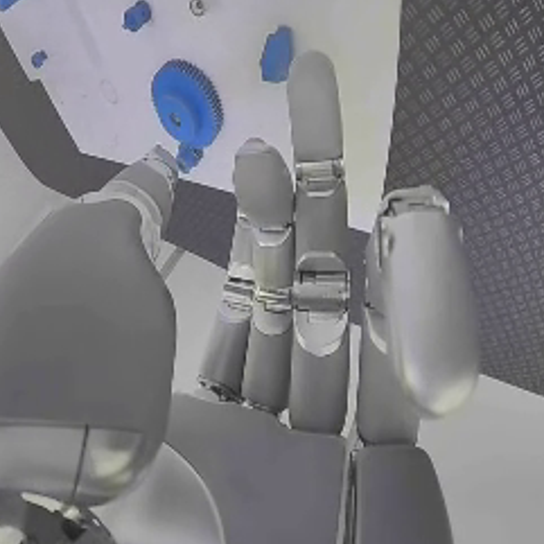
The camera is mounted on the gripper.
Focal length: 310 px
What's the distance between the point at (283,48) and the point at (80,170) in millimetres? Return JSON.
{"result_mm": 402}

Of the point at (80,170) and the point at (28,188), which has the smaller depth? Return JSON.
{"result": "point at (80,170)"}

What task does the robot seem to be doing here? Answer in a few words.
Handling small blue parts

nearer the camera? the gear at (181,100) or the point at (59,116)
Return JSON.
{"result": "gear at (181,100)"}

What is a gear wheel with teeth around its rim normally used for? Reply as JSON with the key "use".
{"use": "transmitting rotation and torque between moving parts"}

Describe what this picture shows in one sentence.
A grey robotic hand with jointed fingers reaches toward a white surface holding a blue gear and several smaller blue parts, with a dark textured surface to the right.

